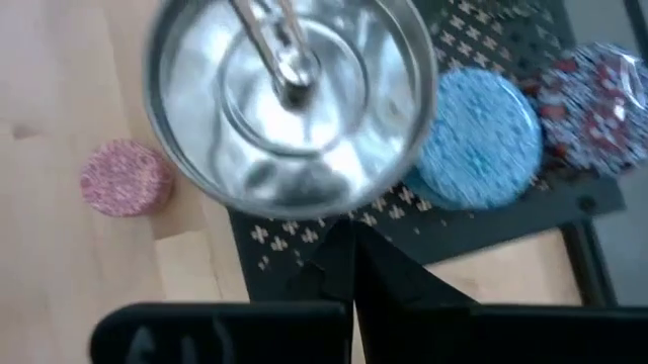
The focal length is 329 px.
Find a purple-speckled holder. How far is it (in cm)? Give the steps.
Location: (594, 96)
Endpoints: (592, 45), (592, 168)
Span in the image = 168 - 45 = 123 px
Real span ≈ 5.8 cm
Distance from the camera = focal length × real span / span in the image = 329 × 5.8 / 123 = 15.5 cm
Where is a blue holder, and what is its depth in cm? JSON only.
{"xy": [477, 138], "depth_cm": 14.2}
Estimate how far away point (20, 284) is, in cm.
27.8
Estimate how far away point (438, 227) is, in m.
0.177
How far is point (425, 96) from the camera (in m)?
0.090
